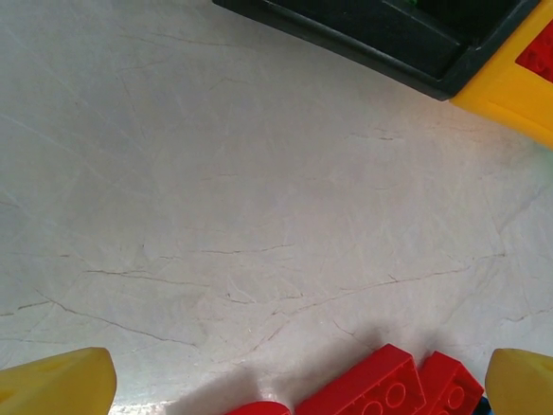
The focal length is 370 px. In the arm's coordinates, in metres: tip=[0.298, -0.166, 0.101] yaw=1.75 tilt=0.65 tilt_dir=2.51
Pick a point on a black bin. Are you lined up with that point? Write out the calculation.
Black bin: pixel (430, 45)
Where the gripper would land if lowered straight down: (209, 304)
Error right in the picture ≈ 0.082 m
Error up in the picture ≈ 0.111 m
Picture right, in the arm's axes = (cos(yaw), sin(yaw)) = (cos(1.75), sin(1.75)) = (-0.178, 0.984)
Picture up, in the arm's axes = (-sin(yaw), cos(yaw)) = (-0.984, -0.178)
Move = error right × picture right + error up × picture up = 0.082 × (-0.178, 0.984) + 0.111 × (-0.984, -0.178) = (-0.124, 0.061) m
Target = tip + move = (0.298, -0.166) + (-0.124, 0.061) = (0.174, -0.105) m
Length of the move = √((-0.124)² + 0.061²) = 0.138 m
Lined up (within 0.02 m)? 0.138 ≥ 0.02, so no
